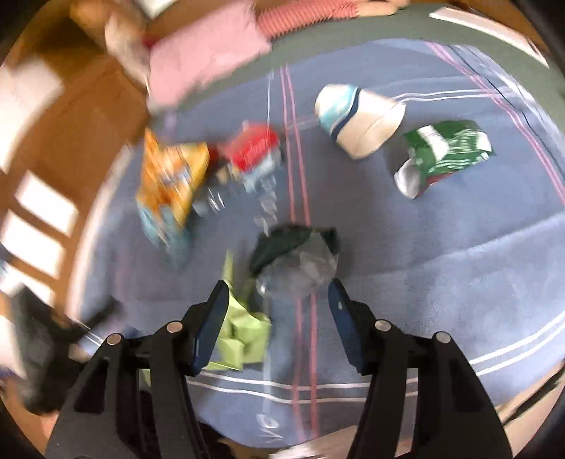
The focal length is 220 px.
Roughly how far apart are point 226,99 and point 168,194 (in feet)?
1.09

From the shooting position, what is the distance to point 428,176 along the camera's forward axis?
14.0 cm

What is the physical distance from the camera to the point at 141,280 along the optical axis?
0.948 ft

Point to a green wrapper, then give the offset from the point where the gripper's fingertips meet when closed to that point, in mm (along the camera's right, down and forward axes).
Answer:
(445, 151), offset (129, -97, -4)

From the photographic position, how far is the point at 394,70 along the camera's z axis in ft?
0.83

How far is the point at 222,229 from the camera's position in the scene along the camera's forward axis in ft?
0.82

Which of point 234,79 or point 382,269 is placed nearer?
point 382,269

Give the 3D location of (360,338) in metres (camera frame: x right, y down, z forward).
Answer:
(0.029, 0.040, 0.069)

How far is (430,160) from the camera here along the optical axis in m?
0.13

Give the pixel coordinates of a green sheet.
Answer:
(388,31)

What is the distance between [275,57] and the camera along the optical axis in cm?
48.4

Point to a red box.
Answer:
(252, 148)

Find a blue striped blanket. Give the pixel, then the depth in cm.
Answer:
(441, 268), 13.3 cm

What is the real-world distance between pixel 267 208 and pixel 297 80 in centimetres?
29.4

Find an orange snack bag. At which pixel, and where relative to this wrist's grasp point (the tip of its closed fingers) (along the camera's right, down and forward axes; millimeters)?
(172, 176), offset (-129, -100, 103)

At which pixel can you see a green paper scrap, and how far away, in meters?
(243, 335), 0.164 meters

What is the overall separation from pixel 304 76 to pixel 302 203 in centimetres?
30.2

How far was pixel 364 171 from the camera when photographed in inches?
7.98

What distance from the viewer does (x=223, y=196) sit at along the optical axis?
27.5cm

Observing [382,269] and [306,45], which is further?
[306,45]

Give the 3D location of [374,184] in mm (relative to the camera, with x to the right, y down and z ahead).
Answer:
(91, -43, 191)

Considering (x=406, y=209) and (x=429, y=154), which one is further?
(x=406, y=209)

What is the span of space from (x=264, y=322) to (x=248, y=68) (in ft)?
2.23
